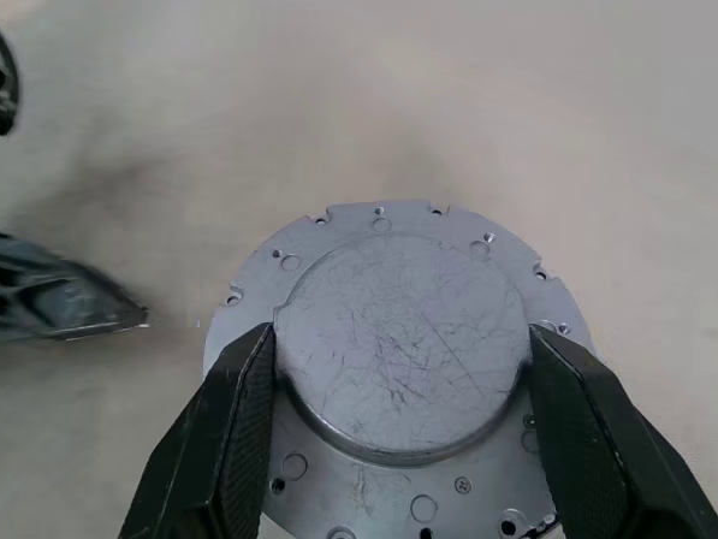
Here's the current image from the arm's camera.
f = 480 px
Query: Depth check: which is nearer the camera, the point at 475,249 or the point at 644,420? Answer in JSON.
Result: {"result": "point at 644,420"}
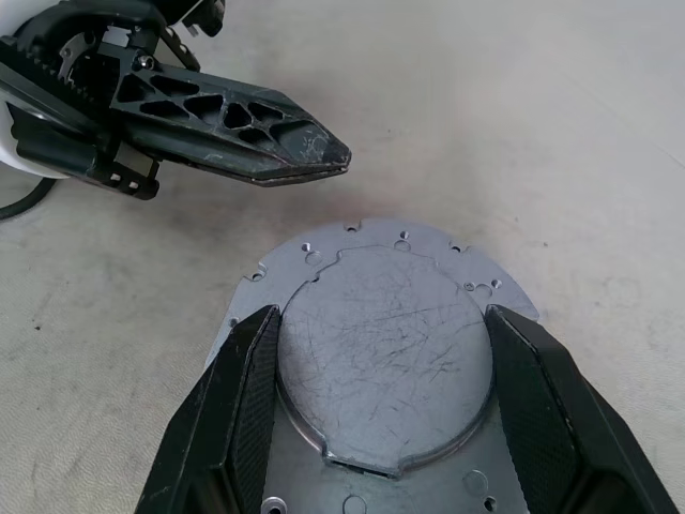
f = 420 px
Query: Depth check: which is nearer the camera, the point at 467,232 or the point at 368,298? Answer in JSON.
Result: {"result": "point at 368,298"}
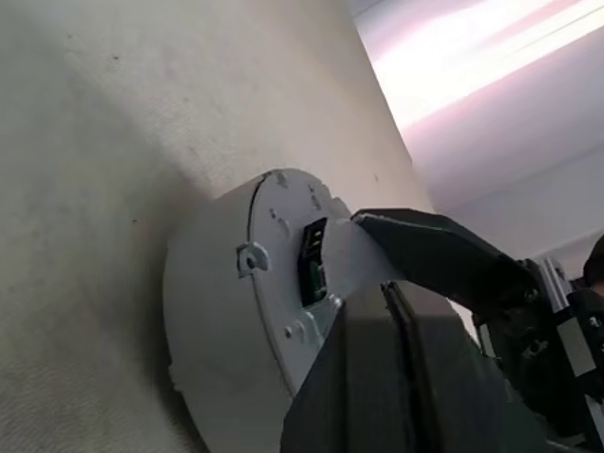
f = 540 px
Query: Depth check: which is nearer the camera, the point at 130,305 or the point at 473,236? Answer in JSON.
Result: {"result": "point at 130,305"}
